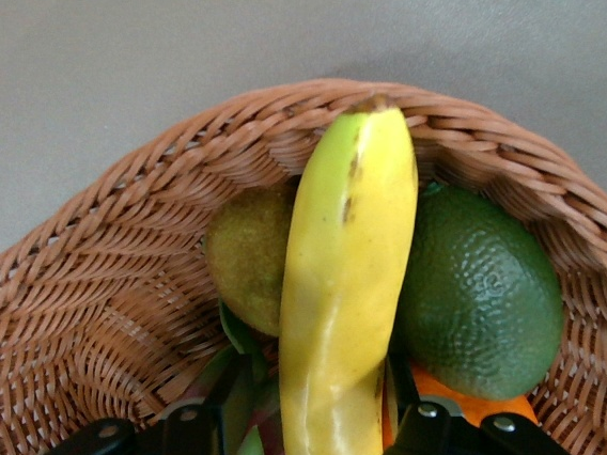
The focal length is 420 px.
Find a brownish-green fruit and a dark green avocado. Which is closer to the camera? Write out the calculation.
Brownish-green fruit: pixel (249, 264), depth ≈ 16.3 cm
Dark green avocado: pixel (481, 291), depth ≈ 13.8 cm
Compare the depths: 13.8 < 16.3
Closer: dark green avocado
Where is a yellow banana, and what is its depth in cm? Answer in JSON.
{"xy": [342, 284], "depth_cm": 12.3}
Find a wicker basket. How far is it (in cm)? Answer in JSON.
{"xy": [107, 264], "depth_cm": 18.8}
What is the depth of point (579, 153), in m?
0.191
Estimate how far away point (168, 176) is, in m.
0.146
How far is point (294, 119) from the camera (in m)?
0.132
